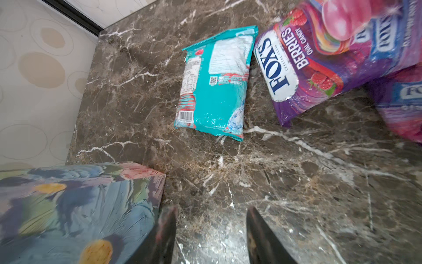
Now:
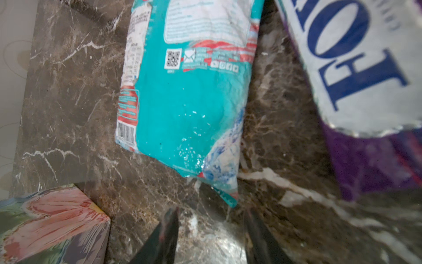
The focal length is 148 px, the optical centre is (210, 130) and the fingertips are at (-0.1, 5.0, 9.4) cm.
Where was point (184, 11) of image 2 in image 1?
[218, 61]
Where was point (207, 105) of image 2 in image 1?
[229, 98]
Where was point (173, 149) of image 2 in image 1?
[213, 119]
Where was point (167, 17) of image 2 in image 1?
[210, 63]
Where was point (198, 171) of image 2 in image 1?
[225, 126]
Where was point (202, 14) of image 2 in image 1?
[226, 63]
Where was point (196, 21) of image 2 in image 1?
[223, 65]
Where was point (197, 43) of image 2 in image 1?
[224, 74]
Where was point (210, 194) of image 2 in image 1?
[229, 144]
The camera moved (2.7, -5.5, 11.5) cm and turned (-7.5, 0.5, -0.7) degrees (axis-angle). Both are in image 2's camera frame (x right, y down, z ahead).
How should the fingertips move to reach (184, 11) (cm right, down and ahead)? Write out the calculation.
In image 1: (218, 61)
Lens distortion: small
Corrected for the turn = (218, 61) rotated by (7.5, -0.5, 0.7) degrees = (218, 36)
Parallax in x = 218 - 184 = 34 px
Pixels from centre = 218 - 210 = 8 px
Depth = (focal length * move right - pixels from centre * move ahead) / parallax = (148 * 2.7 - 8 * 11.5) / 34 = (399.6 - 92) / 34 = 307.6 / 34 = 9.0 cm
Right of the camera: about -1.6 cm
Down from the camera: about -6.8 cm
Offset = (right, down, depth) - fingertips = (-1.6, -6.8, 9.0) - (-0.1, 5.0, 9.4) = (-1.5, -11.8, -0.4) cm
Between the fingers? no
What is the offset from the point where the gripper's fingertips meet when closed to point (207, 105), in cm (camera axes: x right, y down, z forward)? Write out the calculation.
In image 1: (229, 98)
Lens distortion: small, but non-square pixels can throw off triangulation
Depth: about 8.3 cm
Right of the camera = (x - centre x) * depth / focal length = (207 - 210) * 8.3 / 148 = -0.2 cm
Down from the camera = (y - centre y) * depth / focal length = (105 - 130) * 8.3 / 148 = -1.4 cm
Offset = (right, down, depth) - fingertips = (-0.2, -1.4, 8.3) - (-0.1, 5.0, 9.4) = (-0.1, -6.4, -1.1) cm
Between the fingers? no
